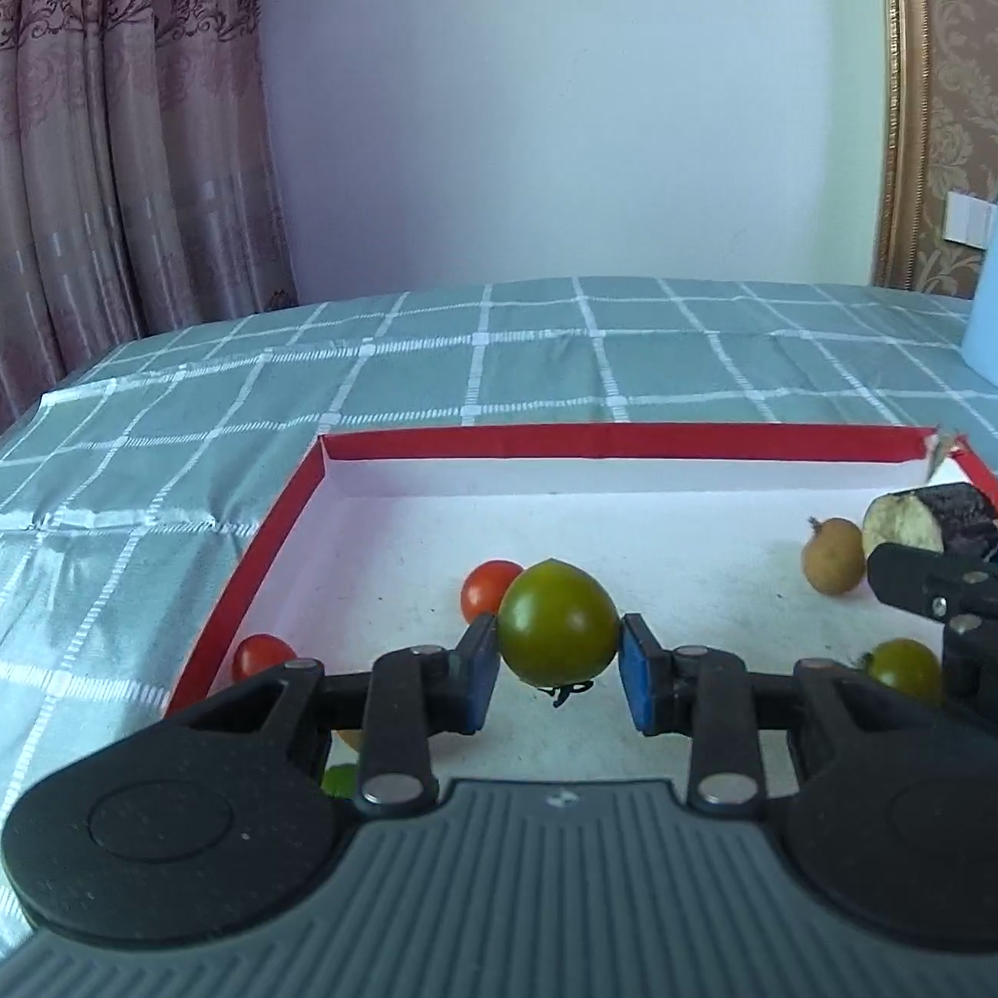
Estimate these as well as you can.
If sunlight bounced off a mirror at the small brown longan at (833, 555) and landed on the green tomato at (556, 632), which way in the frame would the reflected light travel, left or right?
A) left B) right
A
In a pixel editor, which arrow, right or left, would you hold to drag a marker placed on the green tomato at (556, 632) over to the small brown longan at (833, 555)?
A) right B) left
A
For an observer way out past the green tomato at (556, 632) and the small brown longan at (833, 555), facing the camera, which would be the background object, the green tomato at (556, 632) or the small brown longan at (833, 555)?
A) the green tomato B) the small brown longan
A
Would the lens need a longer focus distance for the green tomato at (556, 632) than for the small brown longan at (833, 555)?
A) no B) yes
A
